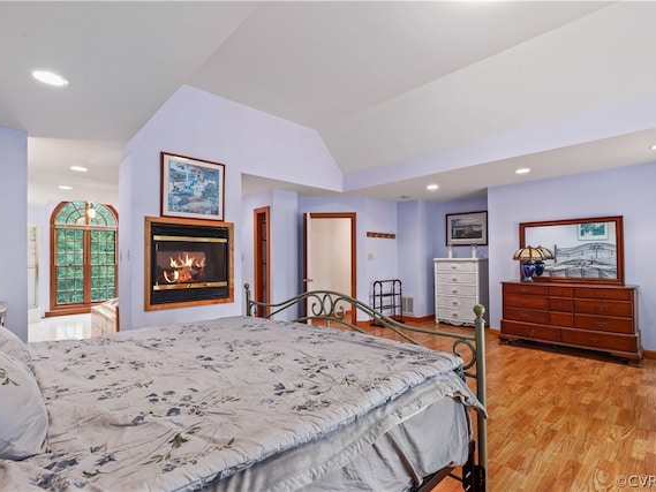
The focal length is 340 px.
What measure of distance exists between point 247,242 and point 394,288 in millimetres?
2899

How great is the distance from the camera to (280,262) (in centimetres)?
535

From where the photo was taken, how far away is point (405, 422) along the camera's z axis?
127cm

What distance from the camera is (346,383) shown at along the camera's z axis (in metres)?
1.27

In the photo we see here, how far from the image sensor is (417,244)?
648 centimetres

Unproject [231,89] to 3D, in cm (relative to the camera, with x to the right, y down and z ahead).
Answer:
(-101, -163, 352)

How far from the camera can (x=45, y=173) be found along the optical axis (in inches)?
161

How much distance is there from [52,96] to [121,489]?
8.58ft

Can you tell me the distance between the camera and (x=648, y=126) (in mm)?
2977

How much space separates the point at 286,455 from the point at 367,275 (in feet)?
17.4

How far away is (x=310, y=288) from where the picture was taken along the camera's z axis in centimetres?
579

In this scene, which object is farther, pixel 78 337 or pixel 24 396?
pixel 78 337

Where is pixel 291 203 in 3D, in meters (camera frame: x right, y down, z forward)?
(-0.60, -0.69, 5.51)

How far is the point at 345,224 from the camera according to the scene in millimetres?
7086

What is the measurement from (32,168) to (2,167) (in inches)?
52.1

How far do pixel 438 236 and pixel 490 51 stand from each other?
13.9 feet

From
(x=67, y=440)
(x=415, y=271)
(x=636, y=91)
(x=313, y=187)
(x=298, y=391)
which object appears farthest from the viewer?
(x=415, y=271)

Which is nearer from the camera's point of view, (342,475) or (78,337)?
(342,475)

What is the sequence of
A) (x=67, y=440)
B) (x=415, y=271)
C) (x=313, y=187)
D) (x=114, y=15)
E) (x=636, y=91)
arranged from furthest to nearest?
(x=415, y=271) > (x=313, y=187) > (x=636, y=91) > (x=114, y=15) > (x=67, y=440)

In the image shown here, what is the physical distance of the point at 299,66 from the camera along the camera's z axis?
305 centimetres

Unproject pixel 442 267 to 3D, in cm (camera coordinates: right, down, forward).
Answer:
(198, 38, 595)

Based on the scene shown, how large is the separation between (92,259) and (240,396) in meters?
8.42

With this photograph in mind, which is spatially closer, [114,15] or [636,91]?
[114,15]
